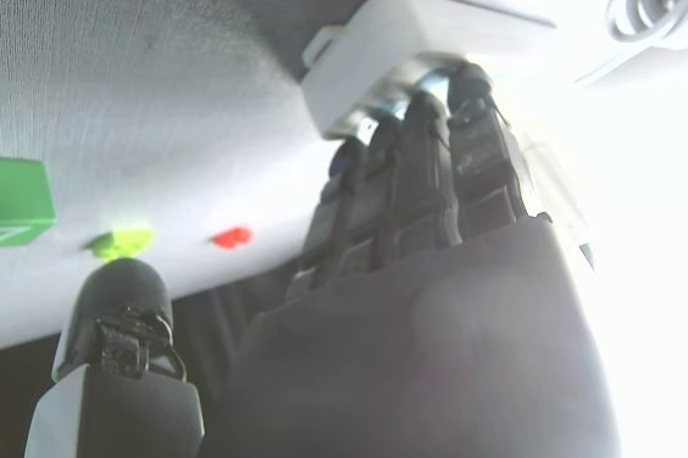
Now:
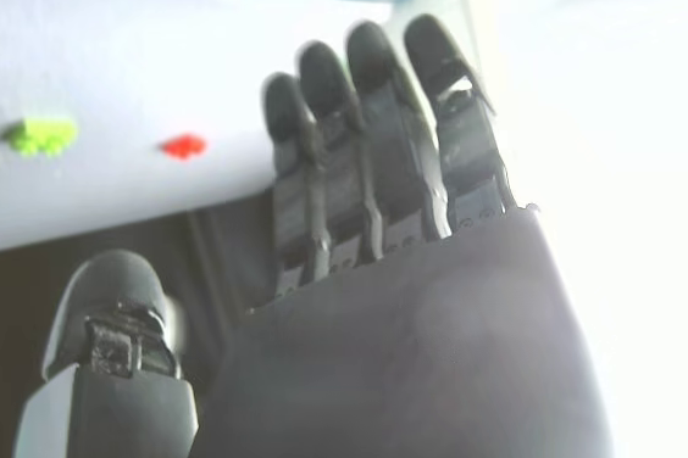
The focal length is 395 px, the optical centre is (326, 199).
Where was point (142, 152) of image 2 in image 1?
[195, 246]
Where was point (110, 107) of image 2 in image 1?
[185, 214]
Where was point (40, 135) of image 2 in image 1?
[125, 245]
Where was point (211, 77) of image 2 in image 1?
[276, 182]
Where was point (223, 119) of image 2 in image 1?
[272, 213]
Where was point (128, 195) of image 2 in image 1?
[168, 282]
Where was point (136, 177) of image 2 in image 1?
[181, 266]
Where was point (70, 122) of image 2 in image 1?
[148, 229]
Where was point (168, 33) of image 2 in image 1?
[256, 155]
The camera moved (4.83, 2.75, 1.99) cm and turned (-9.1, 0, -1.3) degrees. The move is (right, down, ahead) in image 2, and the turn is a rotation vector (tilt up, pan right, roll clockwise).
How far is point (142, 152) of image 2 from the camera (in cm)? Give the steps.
Match in image 1: (195, 246)
Lens distortion: small
Without the rotation = (195, 246) rotated by (9.1, 0, 1.3) degrees = (195, 180)
Disparity in x = 195 - 142 = 53 px
Pixels from centre = 195 - 326 = -131 px
Depth = (focal length × move right - pixels from centre × move ahead) / disparity = (395 × 4.83 - (-131) × 1.99) / 53 = (1907.85 - (-260.69)) / 53 = 2168.54 / 53 = 40.9 cm
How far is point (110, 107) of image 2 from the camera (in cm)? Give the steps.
Match in image 1: (185, 214)
Lens distortion: small
Without the rotation = (185, 214) rotated by (9.1, 0, 1.3) degrees = (184, 148)
Disparity in x = 184 - 110 = 74 px
Pixels from centre = 184 - 326 = -142 px
Depth = (focal length × move right - pixels from centre × move ahead) / disparity = (395 × 4.83 - (-142) × 1.99) / 74 = (1907.85 - (-282.58)) / 74 = 2190.43 / 74 = 29.6 cm
